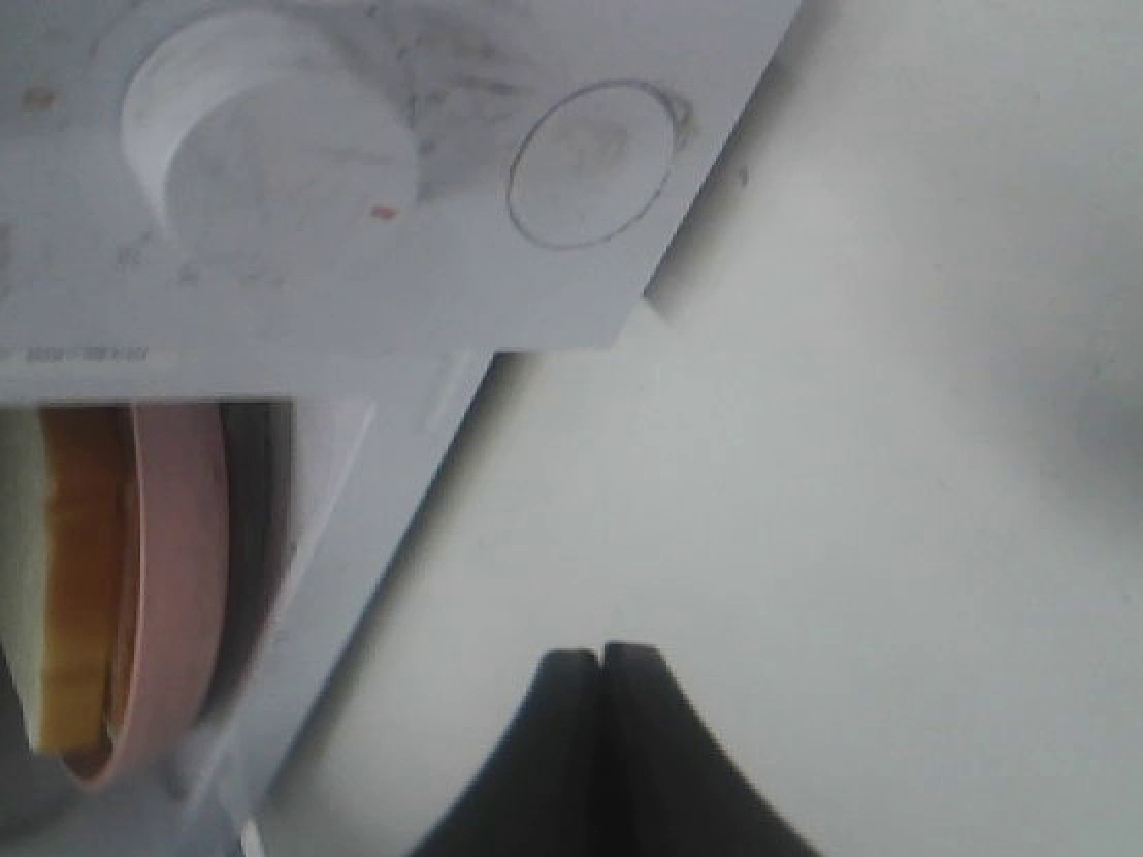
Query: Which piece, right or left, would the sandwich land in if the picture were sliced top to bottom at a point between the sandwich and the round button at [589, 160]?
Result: Left.
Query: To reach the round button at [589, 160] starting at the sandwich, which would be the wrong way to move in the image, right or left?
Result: Left.
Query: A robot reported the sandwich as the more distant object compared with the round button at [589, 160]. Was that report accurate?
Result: Yes.
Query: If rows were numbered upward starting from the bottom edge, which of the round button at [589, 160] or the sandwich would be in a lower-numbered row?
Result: The sandwich.
